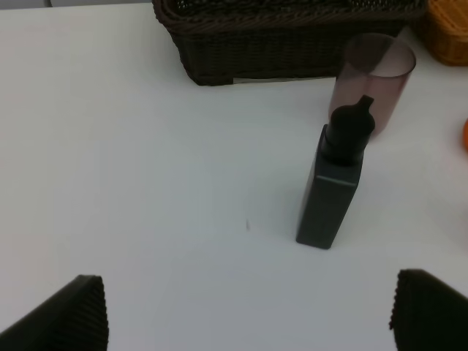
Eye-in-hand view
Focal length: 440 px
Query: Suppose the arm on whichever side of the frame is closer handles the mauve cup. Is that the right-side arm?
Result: yes
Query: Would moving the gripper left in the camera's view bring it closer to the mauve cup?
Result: no
